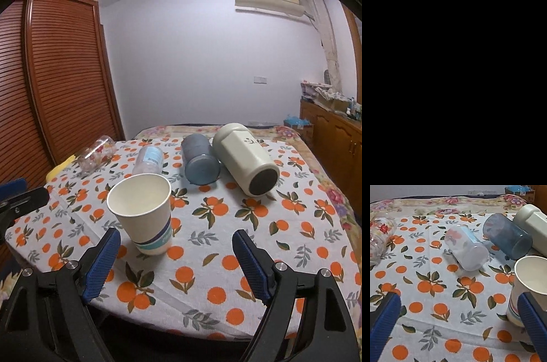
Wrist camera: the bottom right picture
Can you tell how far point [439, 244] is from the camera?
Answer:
Approx. 38.7 cm.
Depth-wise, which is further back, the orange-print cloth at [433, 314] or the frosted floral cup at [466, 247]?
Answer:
The frosted floral cup.
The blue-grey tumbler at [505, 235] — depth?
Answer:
Approx. 32.1 cm.
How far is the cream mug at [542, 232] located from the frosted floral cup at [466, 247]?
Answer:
Approx. 17.0 cm.
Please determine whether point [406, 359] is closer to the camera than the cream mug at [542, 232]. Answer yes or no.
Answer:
Yes.
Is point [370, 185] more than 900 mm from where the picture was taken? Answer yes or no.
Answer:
Yes.
